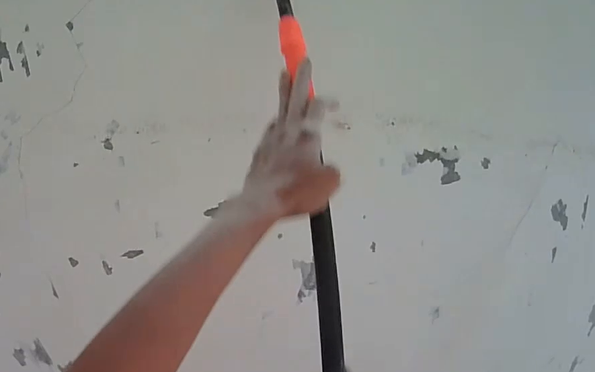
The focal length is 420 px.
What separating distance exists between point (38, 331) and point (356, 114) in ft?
2.162

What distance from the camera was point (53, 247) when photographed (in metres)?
0.579

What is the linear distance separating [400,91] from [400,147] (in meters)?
0.092

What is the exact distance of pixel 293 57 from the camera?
0.483 m

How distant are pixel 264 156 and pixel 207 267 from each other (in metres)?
0.139

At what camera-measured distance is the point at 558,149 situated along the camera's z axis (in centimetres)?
73.6

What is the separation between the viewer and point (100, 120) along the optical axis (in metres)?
0.566

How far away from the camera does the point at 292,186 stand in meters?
0.373

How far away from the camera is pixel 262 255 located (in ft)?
2.170

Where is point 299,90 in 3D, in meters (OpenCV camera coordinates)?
(0.005, -0.104, 0.445)

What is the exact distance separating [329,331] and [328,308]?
2.2 cm

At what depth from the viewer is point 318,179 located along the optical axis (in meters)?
0.384

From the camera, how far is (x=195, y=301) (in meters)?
0.307

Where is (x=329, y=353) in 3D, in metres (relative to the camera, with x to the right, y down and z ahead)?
(0.033, 0.150, 0.354)

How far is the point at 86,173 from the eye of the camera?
57.2 centimetres

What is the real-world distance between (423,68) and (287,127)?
0.356 metres

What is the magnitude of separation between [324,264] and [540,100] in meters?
0.633

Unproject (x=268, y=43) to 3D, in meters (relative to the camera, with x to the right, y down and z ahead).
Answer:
(-0.036, -0.217, 0.604)
